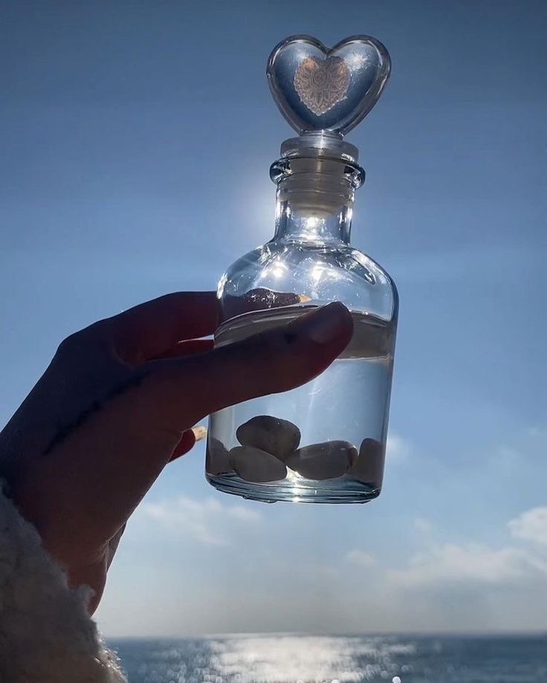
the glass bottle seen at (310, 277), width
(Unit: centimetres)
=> ~5.9cm.
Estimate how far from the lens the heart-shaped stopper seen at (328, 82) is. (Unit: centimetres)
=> ~43.6cm.
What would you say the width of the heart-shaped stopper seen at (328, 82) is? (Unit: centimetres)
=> ~4.1cm.
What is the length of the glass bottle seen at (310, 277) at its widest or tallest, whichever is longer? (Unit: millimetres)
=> ~152mm.
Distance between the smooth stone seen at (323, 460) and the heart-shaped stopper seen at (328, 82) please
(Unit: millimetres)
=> ~132mm.
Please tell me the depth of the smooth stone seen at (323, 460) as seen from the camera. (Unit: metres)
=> ~0.399m.
